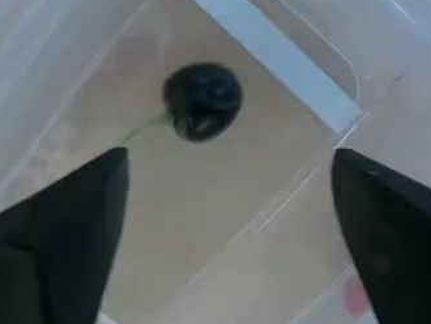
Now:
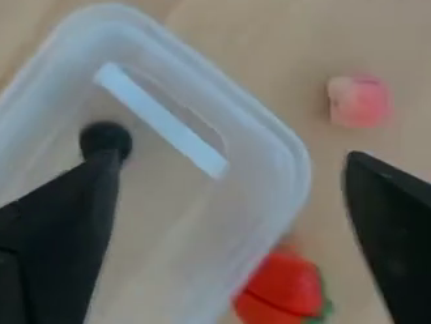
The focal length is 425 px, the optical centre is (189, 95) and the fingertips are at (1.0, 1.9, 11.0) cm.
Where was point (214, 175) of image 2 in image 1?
[339, 128]
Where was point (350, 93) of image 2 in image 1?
out of view
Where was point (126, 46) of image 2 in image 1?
out of view
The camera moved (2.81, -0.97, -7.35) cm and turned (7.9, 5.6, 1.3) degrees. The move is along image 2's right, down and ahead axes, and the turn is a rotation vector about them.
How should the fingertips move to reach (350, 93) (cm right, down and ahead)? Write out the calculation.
Match in image 1: out of view, so can't triangulate
Depth ~ 21.5 cm
Right of the camera = (x - centre x) * depth / focal length = (350 - 189) * 21.5 / 425 = 8.1 cm
Down from the camera = (y - centre y) * depth / focal length = (93 - 95) * 21.5 / 425 = -0.1 cm
Offset = (right, down, depth) - fingertips = (8.1, -0.1, 21.5) - (1.0, 1.9, 11.0) = (7.1, -2.0, 10.5) cm
Between the fingers? no
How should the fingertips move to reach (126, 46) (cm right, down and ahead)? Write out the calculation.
Match in image 1: out of view, so can't triangulate
Depth ~ 21.7 cm
Right of the camera = (x - centre x) * depth / focal length = (126 - 189) * 21.7 / 425 = -3.2 cm
Down from the camera = (y - centre y) * depth / focal length = (46 - 95) * 21.7 / 425 = -2.5 cm
Offset = (right, down, depth) - fingertips = (-3.2, -2.5, 21.7) - (1.0, 1.9, 11.0) = (-4.2, -4.4, 10.7) cm
Between the fingers? no
